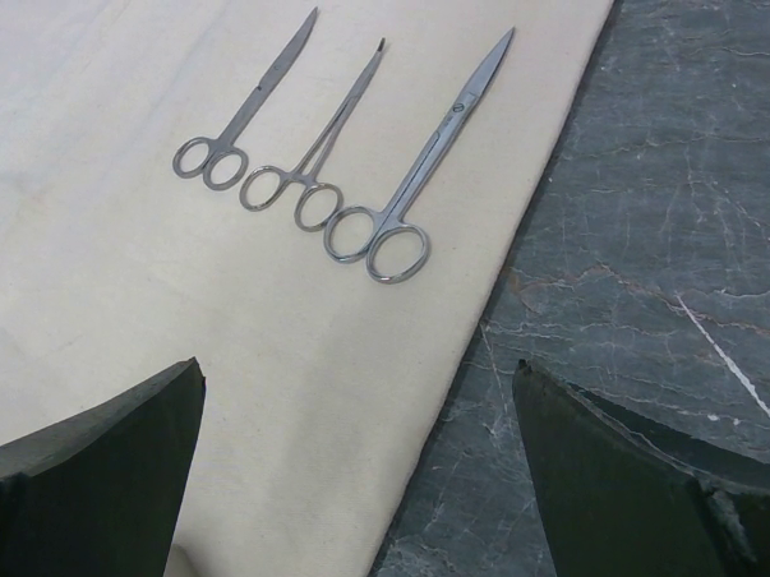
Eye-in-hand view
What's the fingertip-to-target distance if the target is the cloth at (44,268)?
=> 25.7 centimeters.
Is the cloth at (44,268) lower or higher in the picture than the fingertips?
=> Higher.
